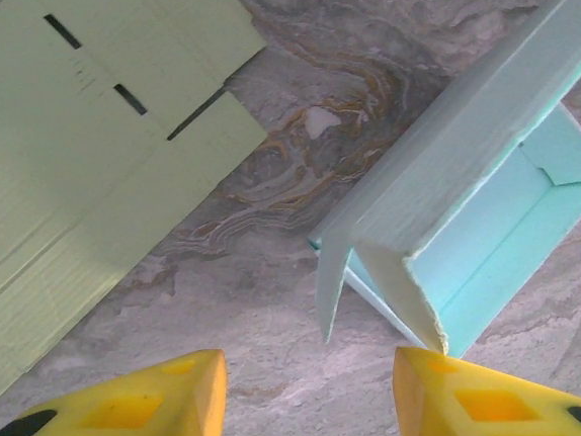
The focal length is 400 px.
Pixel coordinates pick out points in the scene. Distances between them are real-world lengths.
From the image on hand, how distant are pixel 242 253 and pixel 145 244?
5.5cm

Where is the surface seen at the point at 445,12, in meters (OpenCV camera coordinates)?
(0.100, -0.133, 0.253)

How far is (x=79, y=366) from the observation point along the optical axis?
0.224 meters

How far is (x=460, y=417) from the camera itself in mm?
60

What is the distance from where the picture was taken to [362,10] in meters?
0.244

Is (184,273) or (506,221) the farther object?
(506,221)

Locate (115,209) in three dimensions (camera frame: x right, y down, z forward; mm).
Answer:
(-96, -4, 220)

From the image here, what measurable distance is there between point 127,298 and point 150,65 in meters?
0.130

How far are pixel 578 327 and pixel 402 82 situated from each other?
21.5 centimetres

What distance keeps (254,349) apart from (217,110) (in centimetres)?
14.2

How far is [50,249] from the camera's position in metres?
0.213

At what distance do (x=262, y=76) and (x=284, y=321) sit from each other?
0.484ft

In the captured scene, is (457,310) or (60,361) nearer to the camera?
(60,361)

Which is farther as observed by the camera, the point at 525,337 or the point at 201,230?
the point at 525,337

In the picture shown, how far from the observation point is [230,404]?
0.782ft

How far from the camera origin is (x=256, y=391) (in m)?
0.241

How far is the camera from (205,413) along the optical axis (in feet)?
0.257

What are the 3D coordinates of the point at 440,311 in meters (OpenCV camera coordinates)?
(0.098, 0.061, 0.256)

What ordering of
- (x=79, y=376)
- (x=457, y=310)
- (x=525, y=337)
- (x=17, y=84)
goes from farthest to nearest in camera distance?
(x=525, y=337)
(x=457, y=310)
(x=79, y=376)
(x=17, y=84)

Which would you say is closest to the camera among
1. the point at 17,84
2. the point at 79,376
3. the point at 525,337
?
the point at 17,84

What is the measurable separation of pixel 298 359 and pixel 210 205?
108 mm

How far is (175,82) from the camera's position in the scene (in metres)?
0.219

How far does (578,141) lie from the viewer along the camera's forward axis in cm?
22.3
